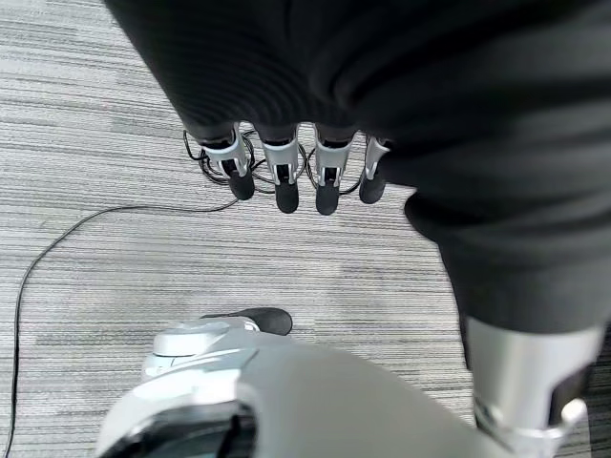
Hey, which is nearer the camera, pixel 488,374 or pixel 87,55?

Pixel 488,374, I think.

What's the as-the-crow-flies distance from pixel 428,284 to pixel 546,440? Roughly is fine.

It comes to 65 cm.

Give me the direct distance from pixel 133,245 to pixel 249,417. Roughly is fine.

I'd say 56 cm.

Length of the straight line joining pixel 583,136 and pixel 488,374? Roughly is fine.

Somewhere around 6 cm.

